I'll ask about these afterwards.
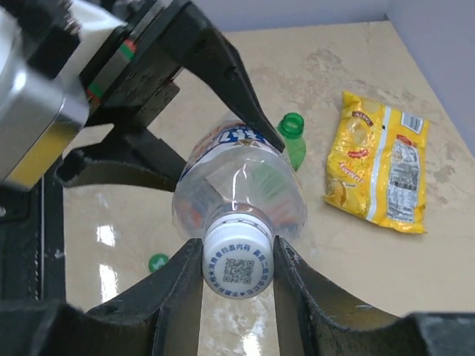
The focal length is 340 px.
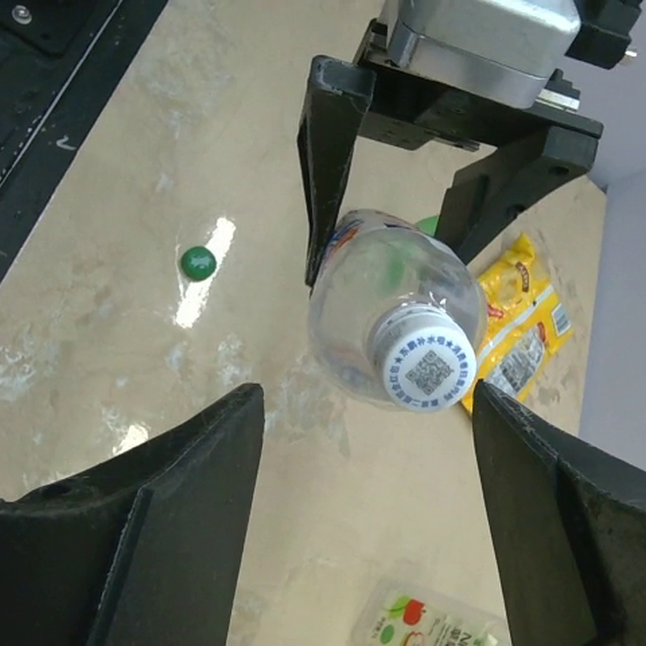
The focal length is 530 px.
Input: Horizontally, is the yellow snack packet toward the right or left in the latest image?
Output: right
